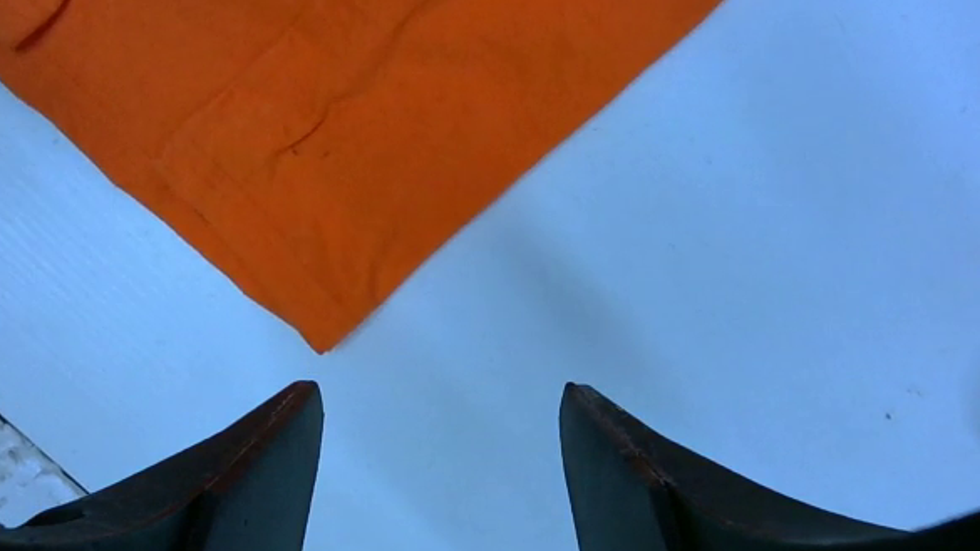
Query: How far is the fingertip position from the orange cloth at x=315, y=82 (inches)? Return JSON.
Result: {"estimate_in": 6.6}
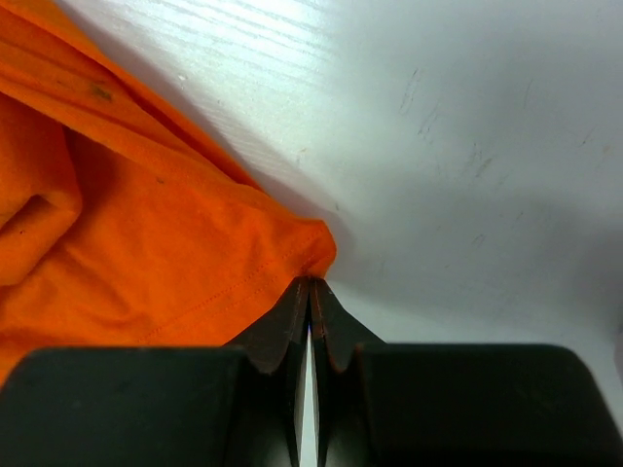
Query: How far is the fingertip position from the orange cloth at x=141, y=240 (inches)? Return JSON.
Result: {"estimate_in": 2.8}
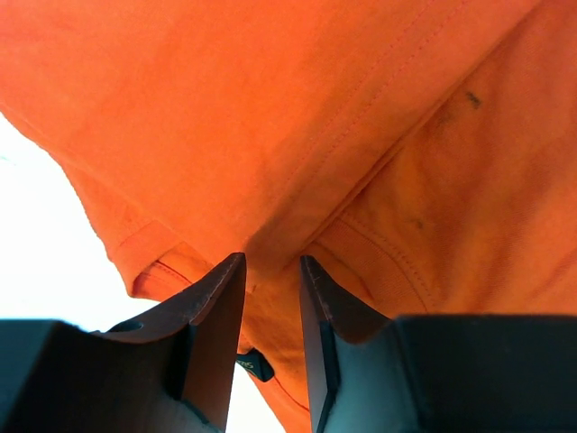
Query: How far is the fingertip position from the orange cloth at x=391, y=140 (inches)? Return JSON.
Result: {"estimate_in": 2.7}
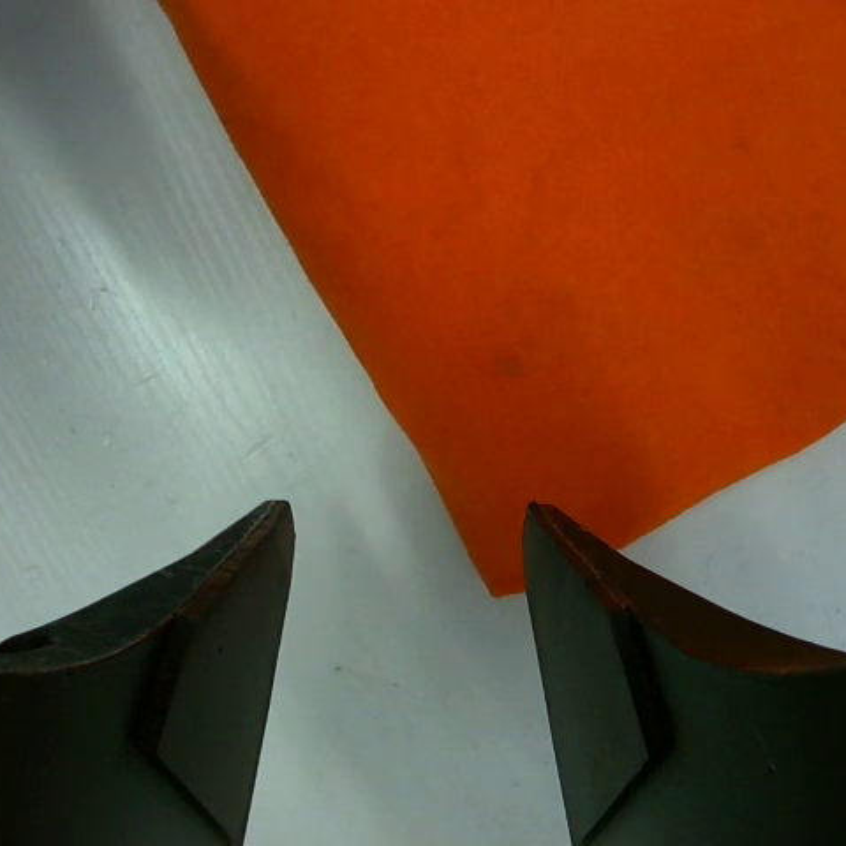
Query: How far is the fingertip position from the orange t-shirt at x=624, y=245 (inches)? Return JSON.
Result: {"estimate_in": 3.6}
